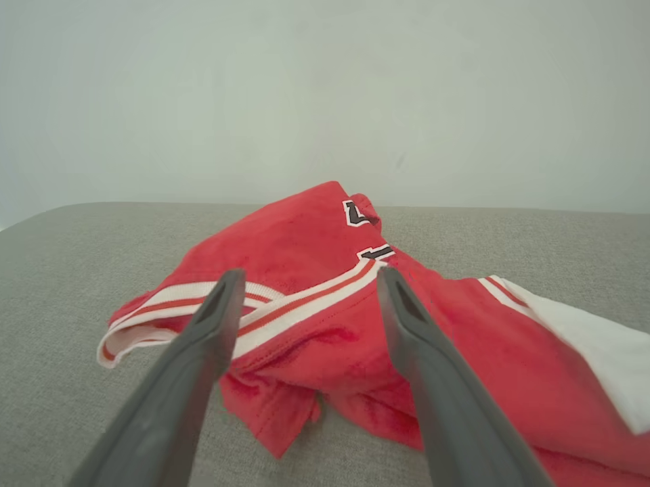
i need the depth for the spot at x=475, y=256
I'd estimate 257 mm.
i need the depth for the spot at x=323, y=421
I'd estimate 156 mm.
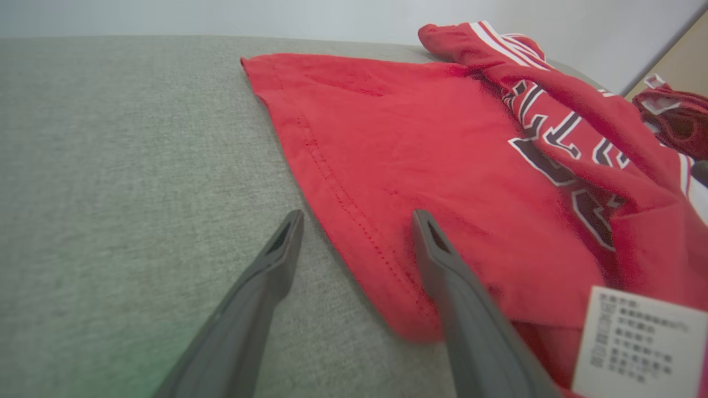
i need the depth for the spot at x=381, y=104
I'd estimate 176 mm.
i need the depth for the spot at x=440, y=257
I'd estimate 83 mm.
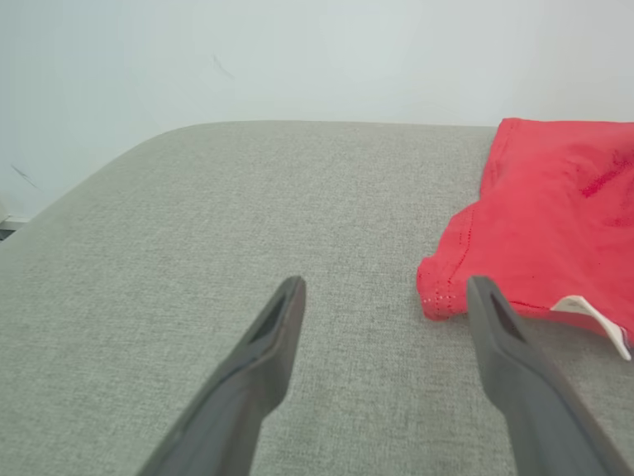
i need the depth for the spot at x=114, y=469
I'd estimate 162 mm.
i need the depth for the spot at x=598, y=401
I'd estimate 142 mm.
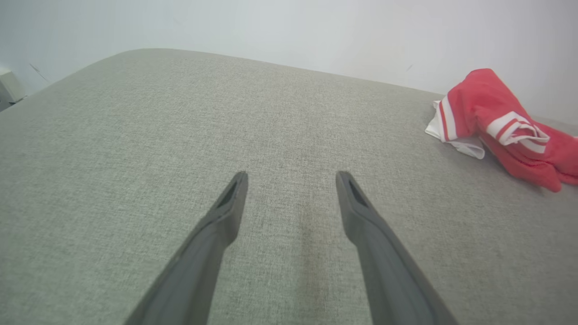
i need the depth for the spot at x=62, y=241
I'd estimate 129 mm.
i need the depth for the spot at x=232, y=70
I'd estimate 320 mm.
